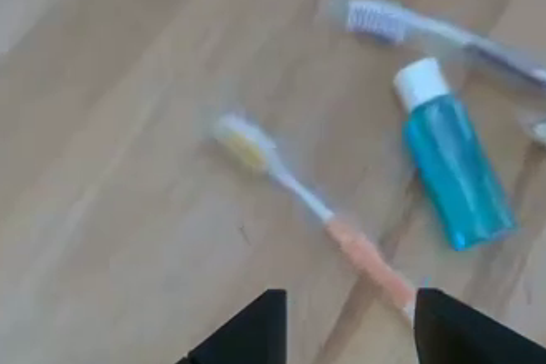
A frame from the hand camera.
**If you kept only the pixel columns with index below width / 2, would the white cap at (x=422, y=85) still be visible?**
no

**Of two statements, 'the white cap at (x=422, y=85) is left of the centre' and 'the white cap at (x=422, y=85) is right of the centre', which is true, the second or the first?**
the second

